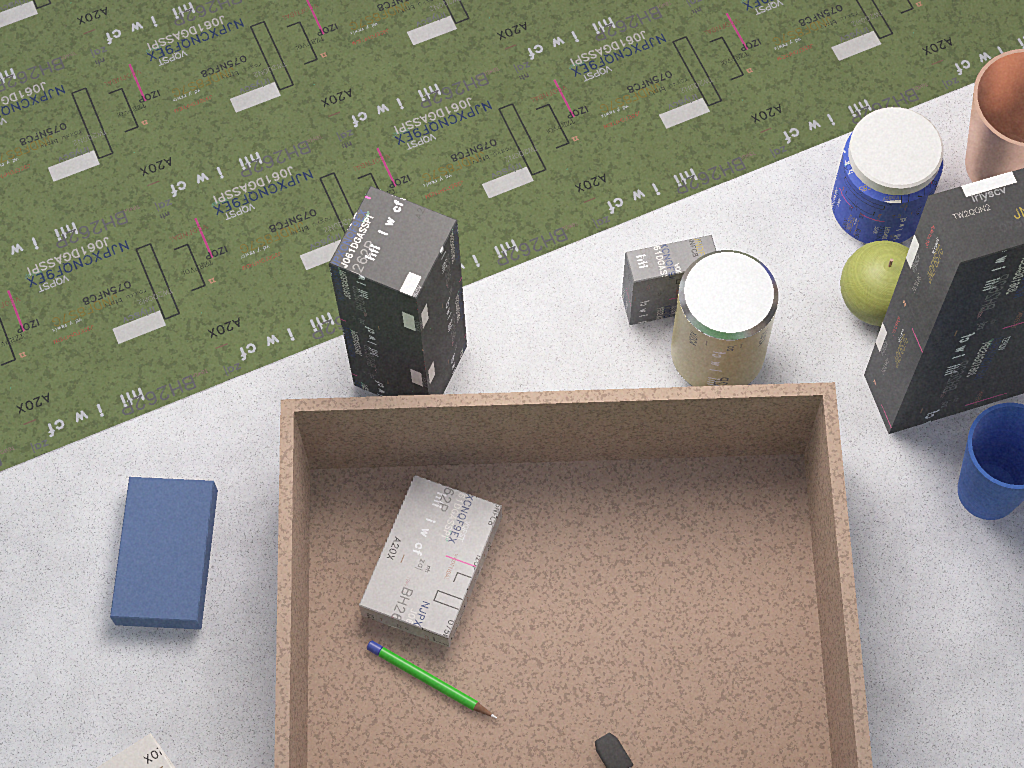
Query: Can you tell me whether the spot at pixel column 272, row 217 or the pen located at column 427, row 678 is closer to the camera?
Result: the pen located at column 427, row 678
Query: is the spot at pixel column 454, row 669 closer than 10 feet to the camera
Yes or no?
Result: yes
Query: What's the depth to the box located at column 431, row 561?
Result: roughly 5.1 feet
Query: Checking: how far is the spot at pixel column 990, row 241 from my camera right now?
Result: roughly 4.4 feet
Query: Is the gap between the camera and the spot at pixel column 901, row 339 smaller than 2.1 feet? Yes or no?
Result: no
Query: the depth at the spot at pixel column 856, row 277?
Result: roughly 5.3 feet
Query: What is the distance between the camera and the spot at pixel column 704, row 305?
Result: roughly 5.0 feet
